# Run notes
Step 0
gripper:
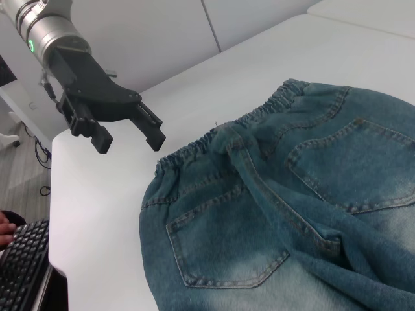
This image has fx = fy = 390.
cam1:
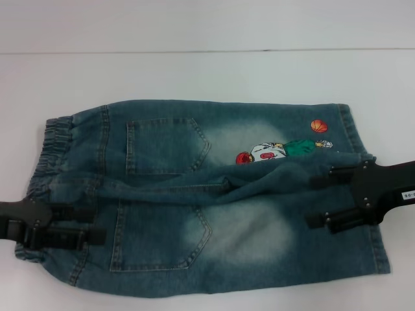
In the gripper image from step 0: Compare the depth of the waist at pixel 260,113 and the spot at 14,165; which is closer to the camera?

The waist at pixel 260,113 is closer to the camera.

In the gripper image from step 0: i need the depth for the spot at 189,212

About 43 centimeters from the camera.

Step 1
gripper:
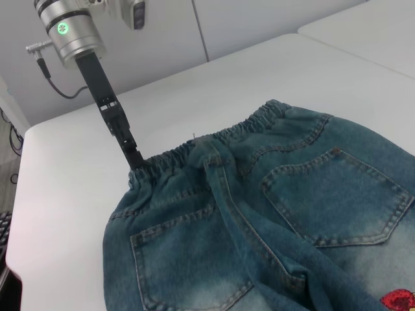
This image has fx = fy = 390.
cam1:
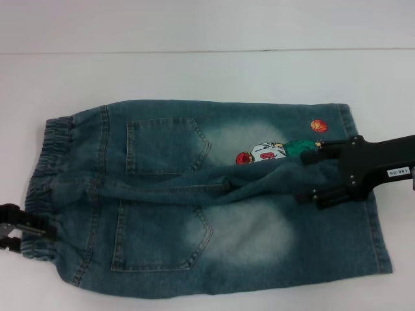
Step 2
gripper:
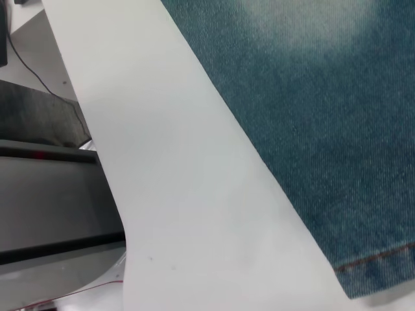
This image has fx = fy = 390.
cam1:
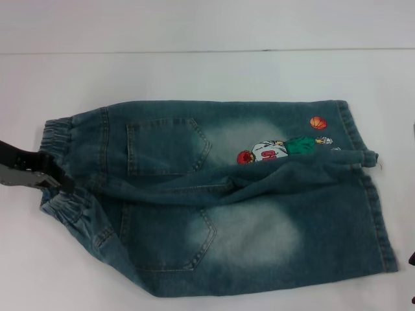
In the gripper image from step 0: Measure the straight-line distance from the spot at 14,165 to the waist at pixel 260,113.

Looks like 277 centimeters.

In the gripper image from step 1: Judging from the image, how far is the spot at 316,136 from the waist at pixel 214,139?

Somewhere around 13 centimeters.

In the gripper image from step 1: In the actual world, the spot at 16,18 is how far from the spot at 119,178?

Looks like 39 centimeters.

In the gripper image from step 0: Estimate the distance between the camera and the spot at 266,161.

About 45 centimeters from the camera.

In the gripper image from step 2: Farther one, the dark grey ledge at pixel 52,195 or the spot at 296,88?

The dark grey ledge at pixel 52,195, by depth.

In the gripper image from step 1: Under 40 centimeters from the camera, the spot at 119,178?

no

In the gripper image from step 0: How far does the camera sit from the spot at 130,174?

About 57 centimeters from the camera.

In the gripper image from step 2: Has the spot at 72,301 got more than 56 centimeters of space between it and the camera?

yes

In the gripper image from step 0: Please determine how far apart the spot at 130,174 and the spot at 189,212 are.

Looks like 17 centimeters.

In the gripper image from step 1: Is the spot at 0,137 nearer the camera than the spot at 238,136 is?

no

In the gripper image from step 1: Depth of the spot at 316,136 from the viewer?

Its depth is about 47 centimeters.

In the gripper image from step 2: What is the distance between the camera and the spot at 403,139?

That's 19 centimeters.

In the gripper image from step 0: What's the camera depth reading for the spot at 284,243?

I'd say 33 centimeters.

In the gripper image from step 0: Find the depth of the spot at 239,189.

Roughly 43 centimeters.

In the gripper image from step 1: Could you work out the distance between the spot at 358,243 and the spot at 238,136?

That's roughly 21 centimeters.

